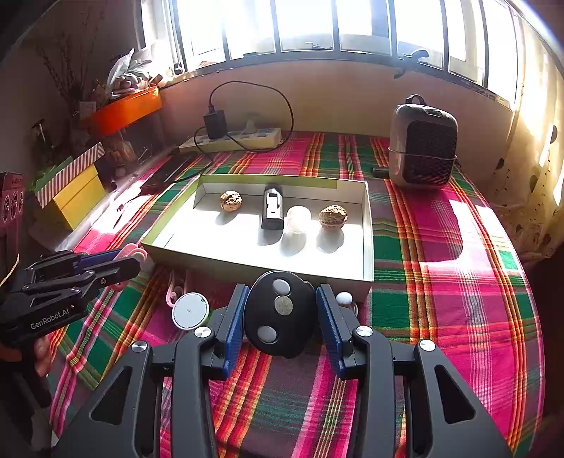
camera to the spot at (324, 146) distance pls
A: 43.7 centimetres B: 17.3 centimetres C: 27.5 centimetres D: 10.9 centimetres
A

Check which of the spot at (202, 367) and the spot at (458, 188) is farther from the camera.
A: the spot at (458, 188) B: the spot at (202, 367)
A

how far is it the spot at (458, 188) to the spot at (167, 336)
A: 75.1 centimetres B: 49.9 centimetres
B

